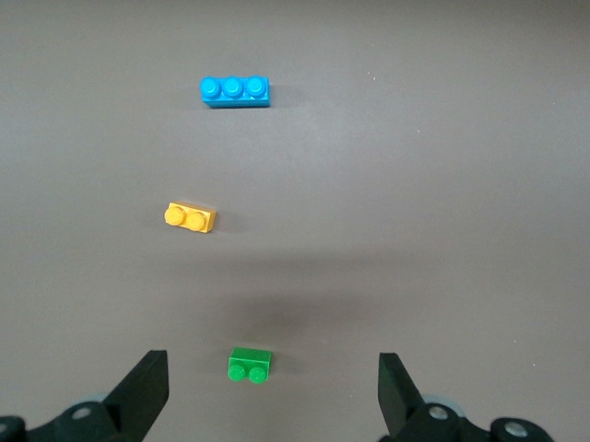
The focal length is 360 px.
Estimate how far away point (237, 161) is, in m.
0.552
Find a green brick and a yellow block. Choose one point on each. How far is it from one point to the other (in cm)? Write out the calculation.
Green brick: at (249, 363), depth: about 54.8 cm
Yellow block: at (191, 216), depth: about 51.5 cm
Difference across the image: about 23.8 cm
Depth difference = 54.8 - 51.5 = 3.3 cm
Distance = sqrt(difference across the image^2 + depth difference^2) = sqrt(23.8^2 + 3.3^2) = 24.0 cm
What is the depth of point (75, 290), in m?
0.575
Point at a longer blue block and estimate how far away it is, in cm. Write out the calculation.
Position in the image: (232, 91)
Edge pixels: (201, 92), (269, 91)
Apparent span = sqrt((269 - 201)^2 + (92 - 91)^2) = 68 px
Actual span: about 9.4 cm
Distance = focal length * actual span / apparent span = 360 * 9.4 / 68 = 49.8 cm
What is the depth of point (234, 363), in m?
0.547
